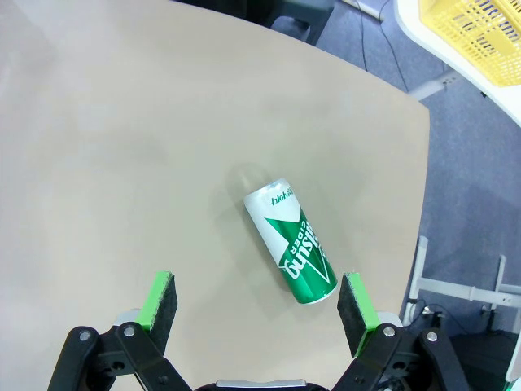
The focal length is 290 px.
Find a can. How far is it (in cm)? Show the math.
Position in the image: (273, 208)
Edges: (263, 187), (321, 299)
Apparent size = sqrt((321 - 263)**2 + (299 - 187)**2) = 126 px
True size ~ 13.2 cm
Distance = focal length * true size / apparent size = 290 * 13.2 / 126 = 30.4 cm
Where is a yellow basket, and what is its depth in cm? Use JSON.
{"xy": [482, 28], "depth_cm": 36.9}
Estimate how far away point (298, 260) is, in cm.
29.2
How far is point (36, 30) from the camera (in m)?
0.275
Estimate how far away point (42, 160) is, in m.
0.276
